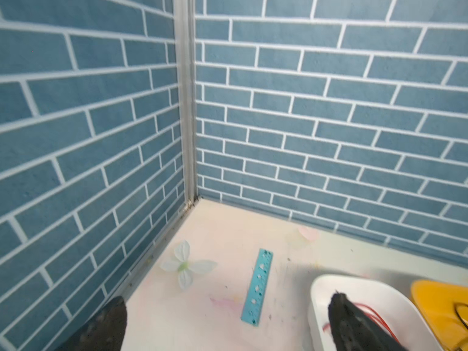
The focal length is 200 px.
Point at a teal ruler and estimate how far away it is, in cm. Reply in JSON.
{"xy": [255, 298], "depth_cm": 38.6}
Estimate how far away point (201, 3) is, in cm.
43.3
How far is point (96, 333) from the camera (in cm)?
6.6
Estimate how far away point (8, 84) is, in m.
0.203
